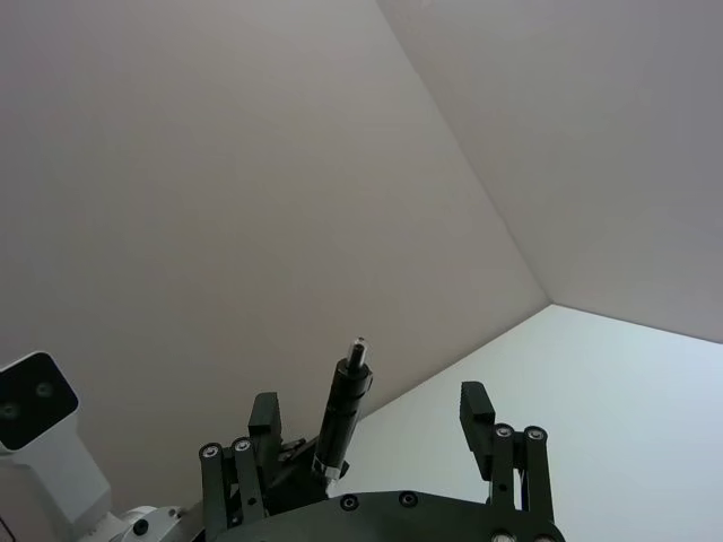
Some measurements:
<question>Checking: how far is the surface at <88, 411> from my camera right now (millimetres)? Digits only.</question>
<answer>687</answer>
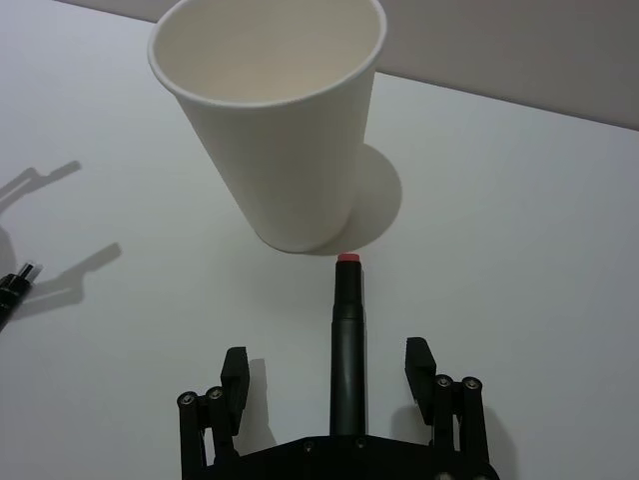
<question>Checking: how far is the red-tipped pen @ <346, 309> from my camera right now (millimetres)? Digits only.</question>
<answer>182</answer>
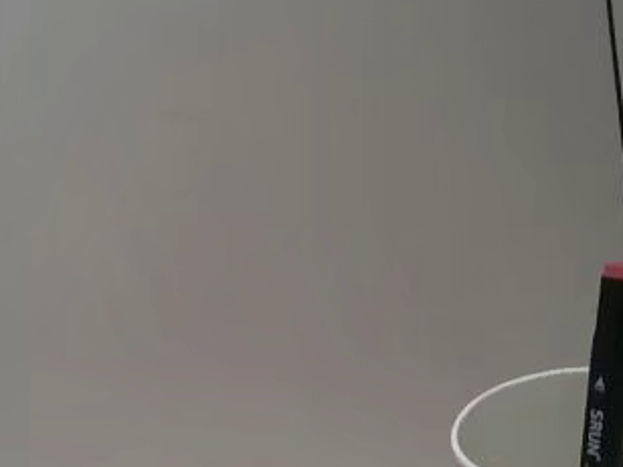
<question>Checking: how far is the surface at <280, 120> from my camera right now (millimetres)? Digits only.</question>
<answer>382</answer>
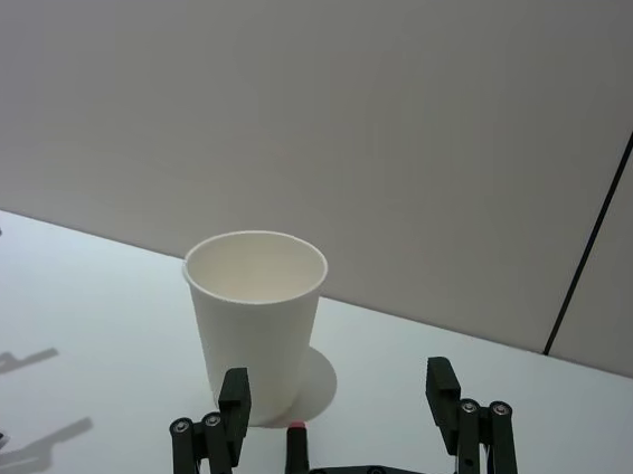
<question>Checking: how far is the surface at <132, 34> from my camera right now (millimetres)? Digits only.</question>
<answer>392</answer>
